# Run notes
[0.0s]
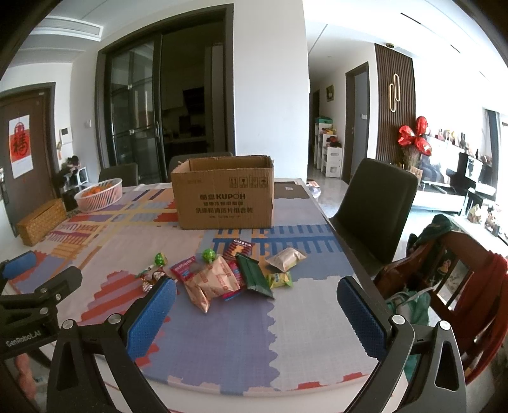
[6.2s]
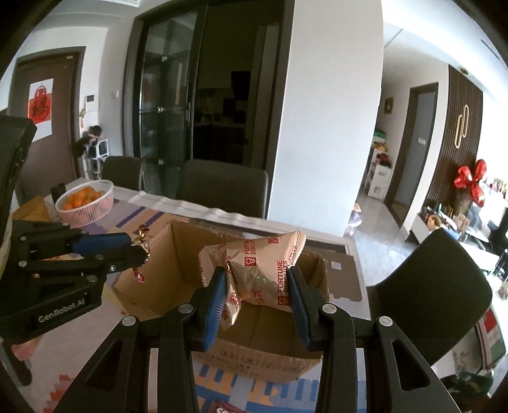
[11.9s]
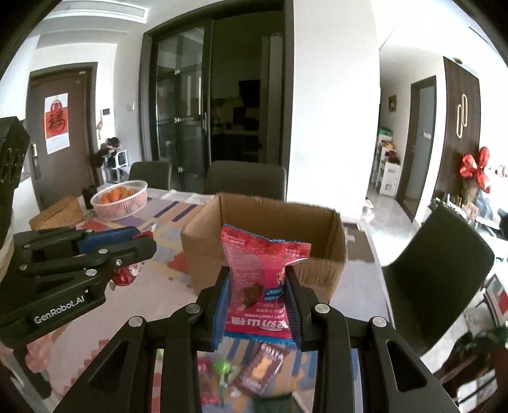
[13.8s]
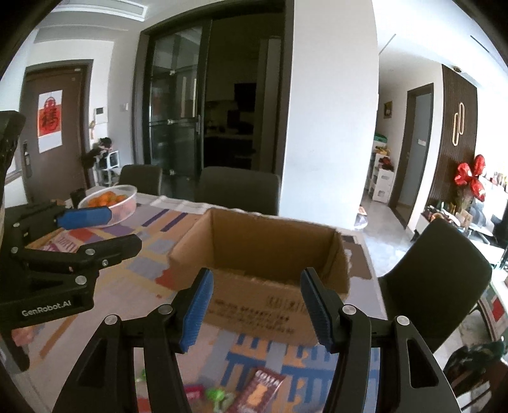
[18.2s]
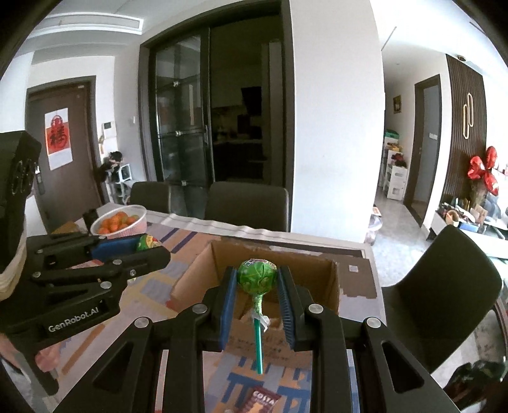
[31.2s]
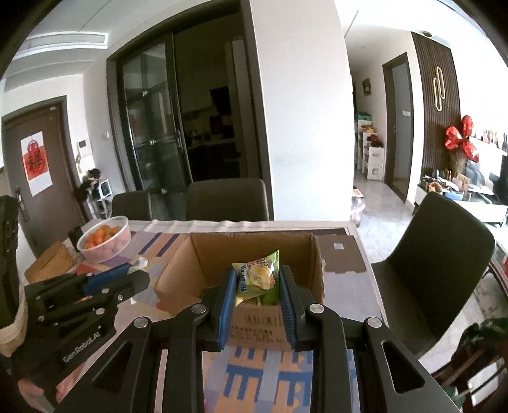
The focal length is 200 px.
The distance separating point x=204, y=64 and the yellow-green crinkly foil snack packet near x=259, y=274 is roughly 178 cm.
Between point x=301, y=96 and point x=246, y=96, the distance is 43 cm.
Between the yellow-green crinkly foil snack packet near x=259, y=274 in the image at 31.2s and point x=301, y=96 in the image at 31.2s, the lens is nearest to the yellow-green crinkly foil snack packet near x=259, y=274 in the image at 31.2s.
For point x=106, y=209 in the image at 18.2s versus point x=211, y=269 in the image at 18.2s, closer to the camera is point x=211, y=269 in the image at 18.2s.
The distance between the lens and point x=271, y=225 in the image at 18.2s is 78 cm.
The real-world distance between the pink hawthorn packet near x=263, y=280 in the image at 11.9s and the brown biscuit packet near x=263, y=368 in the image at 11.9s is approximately 20 cm.
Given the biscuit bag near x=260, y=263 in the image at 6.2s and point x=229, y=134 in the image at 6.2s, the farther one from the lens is point x=229, y=134 in the image at 6.2s.
